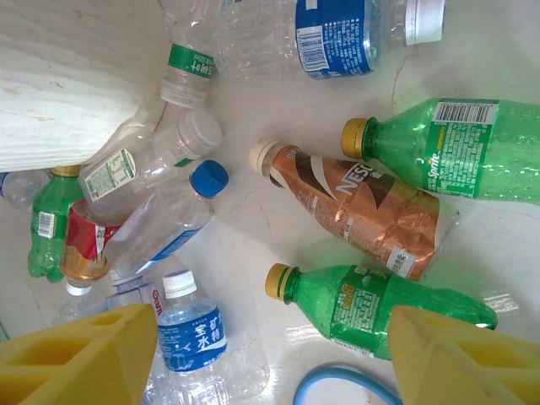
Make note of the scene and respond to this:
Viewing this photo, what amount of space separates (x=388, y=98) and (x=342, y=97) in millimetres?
36

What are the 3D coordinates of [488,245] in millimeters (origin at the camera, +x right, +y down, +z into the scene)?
(157, 30, 234)

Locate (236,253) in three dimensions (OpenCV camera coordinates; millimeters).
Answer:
(-32, 52, 337)

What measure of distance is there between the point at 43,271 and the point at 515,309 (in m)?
0.493

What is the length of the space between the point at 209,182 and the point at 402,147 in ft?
0.529

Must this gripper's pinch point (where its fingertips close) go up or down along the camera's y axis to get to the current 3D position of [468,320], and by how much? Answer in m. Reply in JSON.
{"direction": "down", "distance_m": 0.042}

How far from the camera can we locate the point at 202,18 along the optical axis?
0.872 feet

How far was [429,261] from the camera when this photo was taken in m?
0.195

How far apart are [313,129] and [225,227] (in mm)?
133

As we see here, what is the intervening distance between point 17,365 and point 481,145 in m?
0.210

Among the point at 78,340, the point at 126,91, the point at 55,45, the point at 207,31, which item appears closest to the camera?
the point at 78,340

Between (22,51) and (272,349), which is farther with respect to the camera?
(272,349)

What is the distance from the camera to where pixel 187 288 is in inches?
12.70

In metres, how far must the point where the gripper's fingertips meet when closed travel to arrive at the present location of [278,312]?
0.241

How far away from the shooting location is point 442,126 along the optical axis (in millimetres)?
191

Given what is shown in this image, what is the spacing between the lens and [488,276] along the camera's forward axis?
23.7 centimetres

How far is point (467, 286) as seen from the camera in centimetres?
24.4

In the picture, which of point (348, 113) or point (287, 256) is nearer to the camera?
point (348, 113)

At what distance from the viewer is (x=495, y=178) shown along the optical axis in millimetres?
181

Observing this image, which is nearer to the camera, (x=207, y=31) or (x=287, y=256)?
(x=207, y=31)

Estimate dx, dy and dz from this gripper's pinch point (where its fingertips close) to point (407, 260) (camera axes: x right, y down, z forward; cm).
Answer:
(8.3, 0.2, 10.7)

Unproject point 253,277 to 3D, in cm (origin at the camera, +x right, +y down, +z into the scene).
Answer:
(-1.5, 7.5, 33.2)

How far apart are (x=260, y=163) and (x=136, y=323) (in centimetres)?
20.5

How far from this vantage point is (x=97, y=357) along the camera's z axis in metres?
0.064

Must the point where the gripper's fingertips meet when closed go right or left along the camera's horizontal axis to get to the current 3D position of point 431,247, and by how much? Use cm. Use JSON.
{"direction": "right", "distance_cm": 9.4}

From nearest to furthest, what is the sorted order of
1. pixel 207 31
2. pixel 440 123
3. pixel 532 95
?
1. pixel 440 123
2. pixel 532 95
3. pixel 207 31

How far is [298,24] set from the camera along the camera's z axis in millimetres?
217
